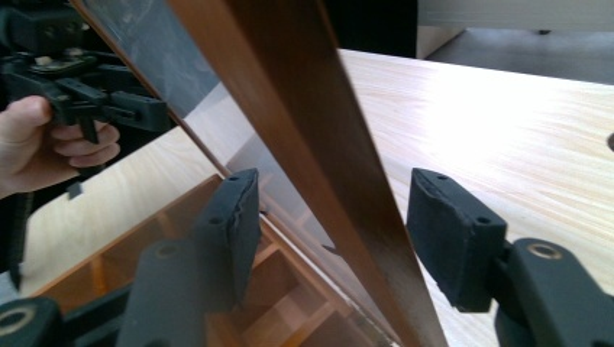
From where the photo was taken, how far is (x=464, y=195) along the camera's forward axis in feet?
0.278

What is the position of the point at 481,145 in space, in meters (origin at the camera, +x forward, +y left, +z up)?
(0.316, -0.177, 0.028)

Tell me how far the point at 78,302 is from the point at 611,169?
0.466 metres

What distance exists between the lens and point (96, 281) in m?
0.262

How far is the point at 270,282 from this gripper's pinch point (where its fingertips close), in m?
0.153

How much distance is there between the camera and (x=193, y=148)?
1.629ft

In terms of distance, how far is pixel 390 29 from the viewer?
1.229 m

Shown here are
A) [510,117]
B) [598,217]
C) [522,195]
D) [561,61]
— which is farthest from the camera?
[561,61]

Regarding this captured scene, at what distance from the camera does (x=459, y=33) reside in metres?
2.048

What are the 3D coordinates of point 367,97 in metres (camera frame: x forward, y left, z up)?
(0.455, -0.087, 0.109)

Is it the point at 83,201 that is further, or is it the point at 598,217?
the point at 83,201

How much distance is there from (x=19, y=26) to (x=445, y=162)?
37.1 centimetres

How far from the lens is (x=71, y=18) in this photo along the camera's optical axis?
9.87 inches

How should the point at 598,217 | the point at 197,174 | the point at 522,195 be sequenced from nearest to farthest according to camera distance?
the point at 598,217 → the point at 522,195 → the point at 197,174

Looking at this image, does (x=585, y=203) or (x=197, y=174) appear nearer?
(x=585, y=203)

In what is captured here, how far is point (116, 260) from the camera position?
11.25 inches

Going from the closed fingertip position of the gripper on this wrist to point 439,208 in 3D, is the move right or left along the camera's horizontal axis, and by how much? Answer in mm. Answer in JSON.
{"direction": "right", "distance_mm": 27}

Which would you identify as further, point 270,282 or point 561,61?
point 561,61

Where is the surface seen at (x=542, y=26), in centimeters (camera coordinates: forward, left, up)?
(140.0, -105.6, 65.7)

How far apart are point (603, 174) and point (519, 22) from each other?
1567 millimetres

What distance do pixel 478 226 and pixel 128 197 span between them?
18.63 inches

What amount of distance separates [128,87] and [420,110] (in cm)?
32.0

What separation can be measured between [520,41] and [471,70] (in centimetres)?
177.5

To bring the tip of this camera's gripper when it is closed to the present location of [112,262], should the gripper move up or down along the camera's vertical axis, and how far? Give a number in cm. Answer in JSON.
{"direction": "down", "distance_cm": 7.5}

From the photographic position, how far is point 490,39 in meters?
1.886

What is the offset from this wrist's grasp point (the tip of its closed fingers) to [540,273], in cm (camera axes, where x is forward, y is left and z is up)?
(-5.2, -3.7, -1.3)

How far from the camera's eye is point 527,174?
27.3 cm
